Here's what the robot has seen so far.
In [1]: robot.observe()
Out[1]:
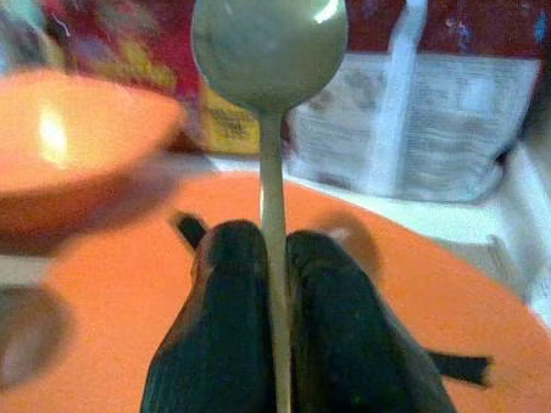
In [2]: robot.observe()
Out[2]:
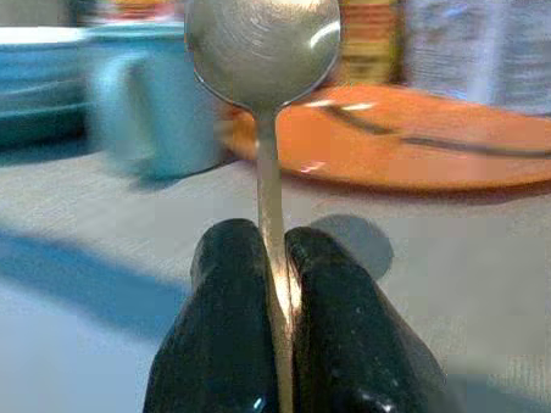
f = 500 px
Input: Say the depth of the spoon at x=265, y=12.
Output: ~12.0 cm
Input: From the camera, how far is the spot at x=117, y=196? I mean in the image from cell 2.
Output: ~24.4 cm
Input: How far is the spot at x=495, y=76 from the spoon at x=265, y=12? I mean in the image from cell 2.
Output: ~37.4 cm
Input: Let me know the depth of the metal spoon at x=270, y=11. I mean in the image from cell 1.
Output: ~12.0 cm
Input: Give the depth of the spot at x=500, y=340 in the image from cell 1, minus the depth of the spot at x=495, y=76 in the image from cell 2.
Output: -23.1 cm
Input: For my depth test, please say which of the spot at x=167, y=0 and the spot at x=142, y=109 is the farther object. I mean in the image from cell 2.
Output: The spot at x=167, y=0
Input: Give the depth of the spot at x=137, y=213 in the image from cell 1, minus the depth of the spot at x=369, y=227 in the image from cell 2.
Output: 6.3 cm
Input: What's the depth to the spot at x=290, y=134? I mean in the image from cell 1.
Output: ~33.8 cm
